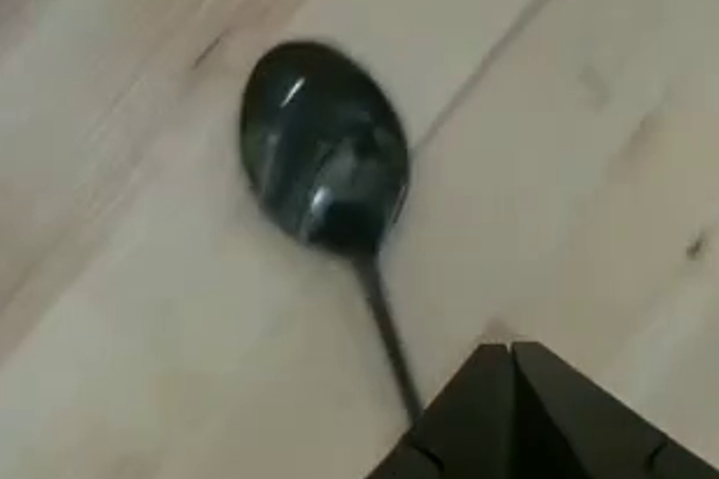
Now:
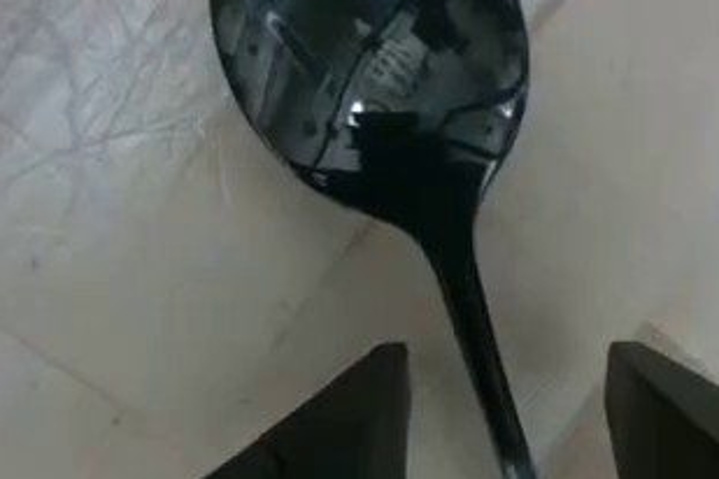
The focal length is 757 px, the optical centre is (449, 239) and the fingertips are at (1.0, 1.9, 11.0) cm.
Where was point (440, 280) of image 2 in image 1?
[368, 288]
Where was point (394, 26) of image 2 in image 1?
[341, 144]
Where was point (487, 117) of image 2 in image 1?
[386, 198]
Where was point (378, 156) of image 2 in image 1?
[325, 220]
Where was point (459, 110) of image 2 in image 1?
[375, 194]
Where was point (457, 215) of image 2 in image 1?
[370, 251]
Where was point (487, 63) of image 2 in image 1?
[396, 165]
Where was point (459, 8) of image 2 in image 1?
[379, 133]
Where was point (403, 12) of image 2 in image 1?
[347, 136]
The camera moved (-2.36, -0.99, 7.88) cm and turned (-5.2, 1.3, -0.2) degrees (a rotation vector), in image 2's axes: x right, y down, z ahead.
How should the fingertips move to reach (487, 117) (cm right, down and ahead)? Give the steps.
In image 1: (386, 198)
Lens distortion: small
With the camera's turn undone = (386, 198) rotated by (5.2, -1.3, 0.2) degrees = (368, 128)
Parallax in x = 368 − 487 = -119 px
Pixels from centre = 368 − 449 = -81 px
Depth = (focal length × move right − pixels from centre × move ahead) / parallax = (757 × (-2.36) − (-81) × 7.88) / (-119) = (-1786.52 − (-638.28)) / (-119) = -1148.24 / (-119) = 9.6 cm
Right of the camera = (x − centre x) × depth / focal length = (487 − 449) × 9.6 / 757 = 0.5 cm
Down from the camera = (y − centre y) × depth / focal length = (117 − 239) × 9.6 / 757 = -1.5 cm
Offset = (right, down, depth) − fingertips = (0.5, -1.5, 9.6) − (1.0, 1.9, 11.0) = (-0.5, -3.4, -1.4) cm
Between the fingers? no
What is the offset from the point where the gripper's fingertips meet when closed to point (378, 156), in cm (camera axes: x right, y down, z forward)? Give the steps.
In image 1: (325, 220)
Lens distortion: small
With the camera's turn undone = (325, 220) rotated by (5.2, -1.3, 0.2) degrees = (307, 150)
Parallax in x = 307 − 378 = -71 px
Pixels from centre = 307 − 449 = -142 px
Depth = (focal length × move right − pixels from centre × move ahead) / parallax = (757 × (-2.36) − (-142) × 7.88) / (-71) = (-1786.52 − (-1118.96)) / (-71) = -667.56 / (-71) = 9.4 cm
Right of the camera = (x − centre x) × depth / focal length = (378 − 449) × 9.4 / 757 = -0.9 cm
Down from the camera = (y − centre y) × depth / focal length = (156 − 239) × 9.4 / 757 = -1.0 cm
Offset = (right, down, depth) − fingertips = (-0.9, -1.0, 9.4) − (1.0, 1.9, 11.0) = (-1.9, -2.9, -1.6) cm
Between the fingers? no
